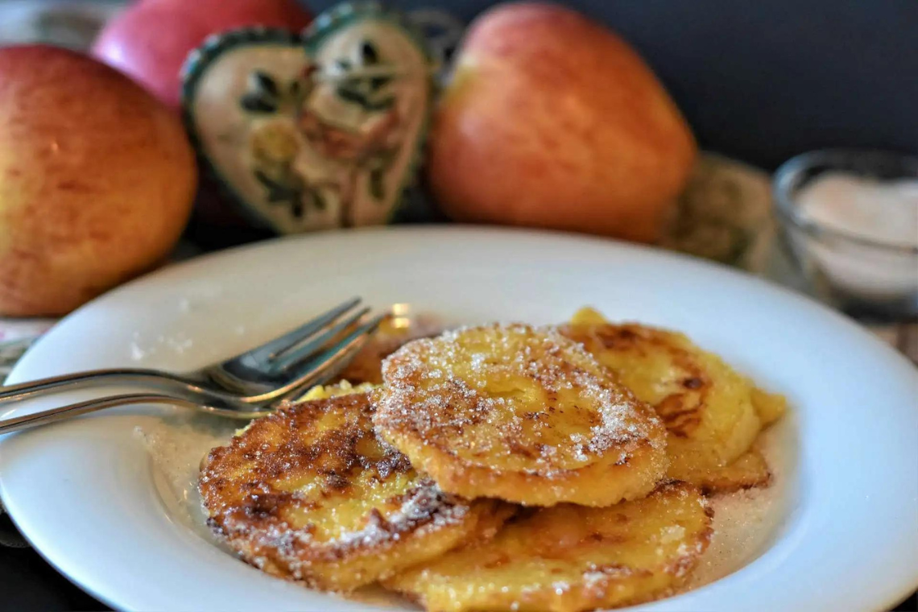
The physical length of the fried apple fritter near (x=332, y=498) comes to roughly 6.5 cm.
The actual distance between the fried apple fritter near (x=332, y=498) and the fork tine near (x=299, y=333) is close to 7.8 cm.
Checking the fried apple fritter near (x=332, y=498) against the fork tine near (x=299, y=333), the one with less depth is the fried apple fritter.
